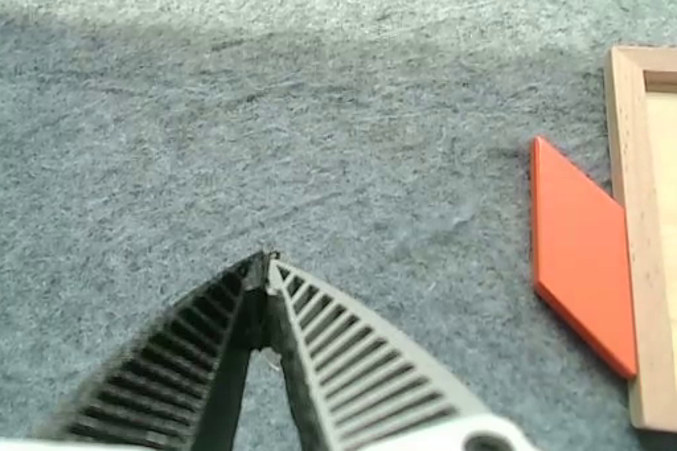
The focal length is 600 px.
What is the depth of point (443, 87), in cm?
20.9
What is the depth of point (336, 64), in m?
0.217
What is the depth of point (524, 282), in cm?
18.0
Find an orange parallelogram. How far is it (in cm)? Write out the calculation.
Pixel: (583, 255)
Opposite edges: (531, 261), (627, 253)
Span in pixels = √((627 - 531)² + (261 - 253)²) = 96 px
Real span ≈ 2.7 cm
Distance from the camera = focal length · real span / span in pixels = 600 · 2.7 / 96 = 16.9 cm
